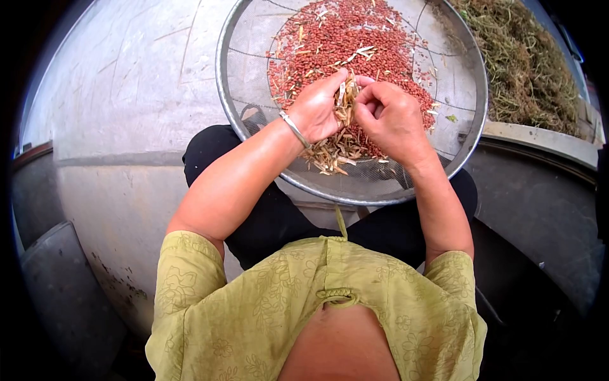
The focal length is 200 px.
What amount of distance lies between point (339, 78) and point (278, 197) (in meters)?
0.235

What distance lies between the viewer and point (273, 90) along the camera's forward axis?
1.086ft

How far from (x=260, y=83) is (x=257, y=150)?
0.620ft

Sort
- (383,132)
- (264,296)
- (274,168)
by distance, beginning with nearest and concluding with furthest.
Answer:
(264,296), (383,132), (274,168)

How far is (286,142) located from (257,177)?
0.179ft

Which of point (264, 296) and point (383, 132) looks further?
point (383, 132)

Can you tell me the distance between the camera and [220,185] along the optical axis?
214 mm

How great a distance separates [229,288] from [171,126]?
0.783 meters

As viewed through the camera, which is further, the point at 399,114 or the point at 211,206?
the point at 211,206

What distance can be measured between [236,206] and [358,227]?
1.121ft

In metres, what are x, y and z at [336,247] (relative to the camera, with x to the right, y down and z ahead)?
(0.033, 0.074, 0.267)

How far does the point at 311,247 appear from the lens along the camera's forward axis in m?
0.252

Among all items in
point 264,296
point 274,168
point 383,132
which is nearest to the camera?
point 264,296

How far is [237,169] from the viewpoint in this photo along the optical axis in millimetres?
216

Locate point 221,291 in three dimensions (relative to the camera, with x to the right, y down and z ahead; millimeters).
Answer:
(-83, 89, 149)

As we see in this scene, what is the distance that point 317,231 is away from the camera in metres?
0.473

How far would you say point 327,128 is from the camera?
24.8 centimetres

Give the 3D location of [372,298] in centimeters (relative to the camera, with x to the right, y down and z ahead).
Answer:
(7.0, 12.3, 20.2)

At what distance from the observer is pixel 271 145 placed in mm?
220

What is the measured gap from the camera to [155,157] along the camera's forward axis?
68.7 centimetres

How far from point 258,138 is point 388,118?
0.156m

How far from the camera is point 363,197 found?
0.332 m
